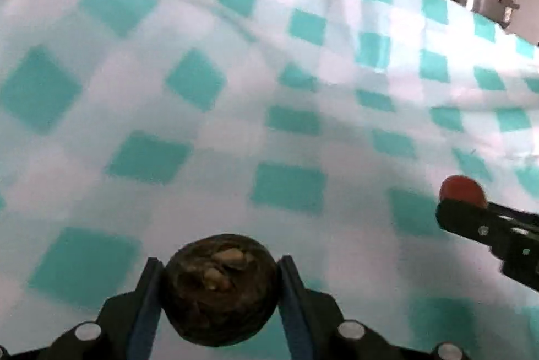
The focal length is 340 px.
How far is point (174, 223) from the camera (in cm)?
22.4
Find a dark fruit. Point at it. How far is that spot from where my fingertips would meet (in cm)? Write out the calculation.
Where the fingertips would meet: pixel (221, 272), depth ≈ 13.1 cm
Dark fruit: pixel (218, 297), depth ≈ 10.2 cm
Ahead = object depth - fingertip depth = 10.2 - 13.1 = -2.9 cm
Right of the fingertips ≈ -0.1 cm
Down from the fingertips ≈ 0.1 cm
Distance = sqrt(ahead^2 + right^2 + down^2) = sqrt((-2.9)^2 + (-0.1)^2 + 0.1^2) = 2.9 cm
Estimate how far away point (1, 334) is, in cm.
14.5
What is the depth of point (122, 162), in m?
0.27
